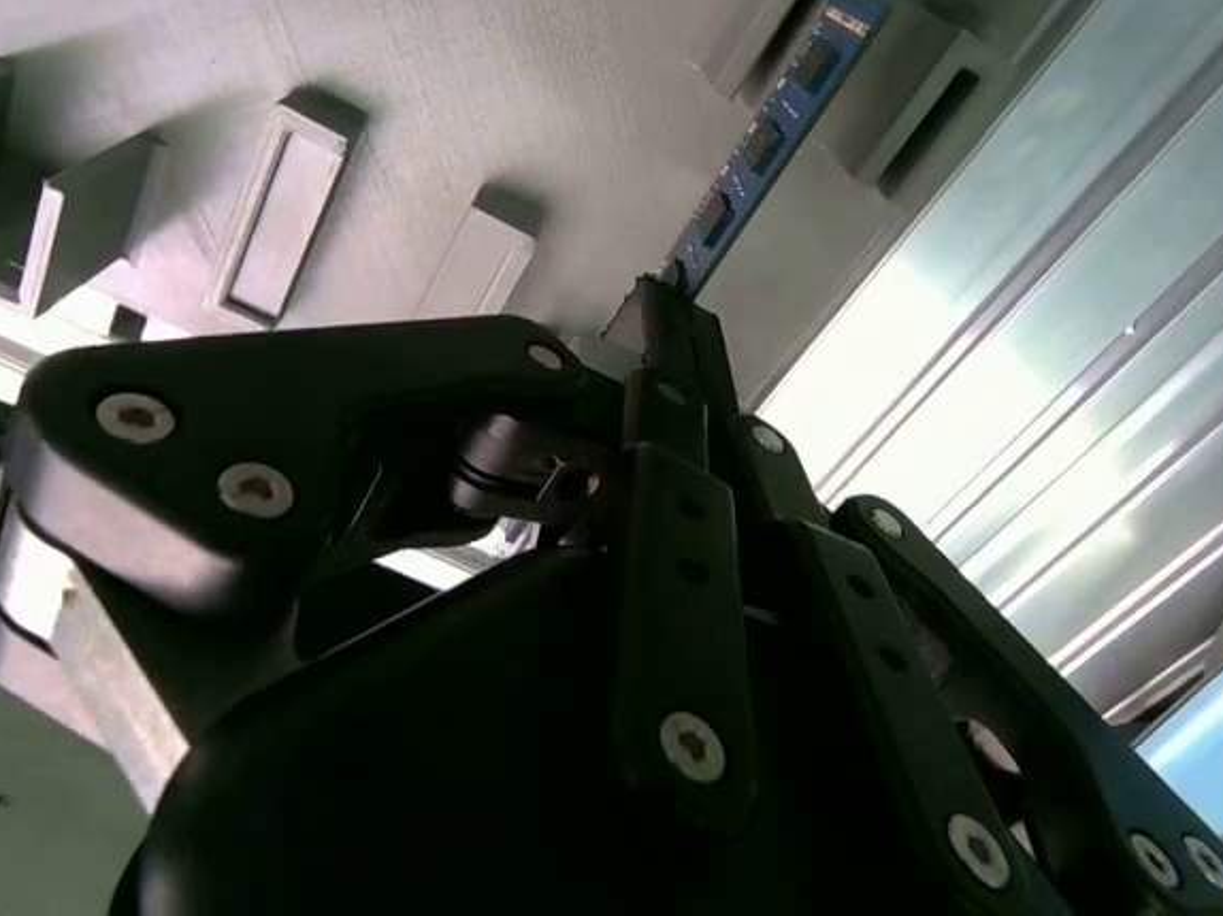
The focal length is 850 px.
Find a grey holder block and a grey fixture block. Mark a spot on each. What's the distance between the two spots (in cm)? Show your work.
Grey holder block: at (18, 214), depth ≈ 19.4 cm
Grey fixture block: at (316, 128), depth ≈ 18.4 cm
Gap across the image ≈ 7.5 cm
Depth gap = 19.4 - 18.4 = 1.0 cm
Distance = sqrt(gap across the image^2 + depth gap^2) = sqrt(7.5^2 + 1.0^2) = 7.6 cm
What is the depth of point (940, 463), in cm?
25.2
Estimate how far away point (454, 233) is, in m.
0.209
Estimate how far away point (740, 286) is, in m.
0.217
